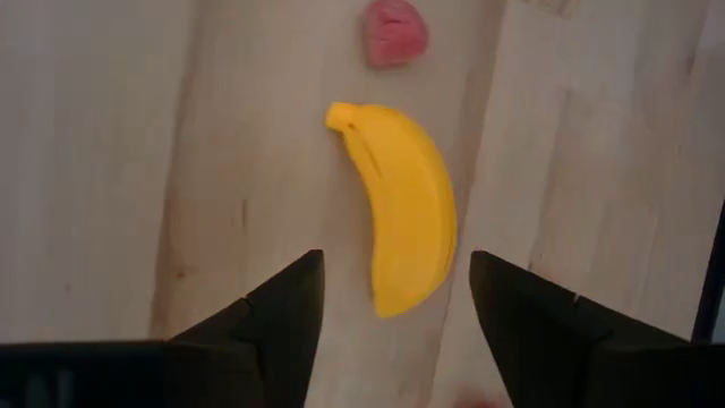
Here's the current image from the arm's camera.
Tell me whether the jaws would still fall short of the banana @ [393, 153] once pushed 8.1 centimetres along their axis. no
Identify whether the end effector should move up or down in the wrist image to point at the banana. up
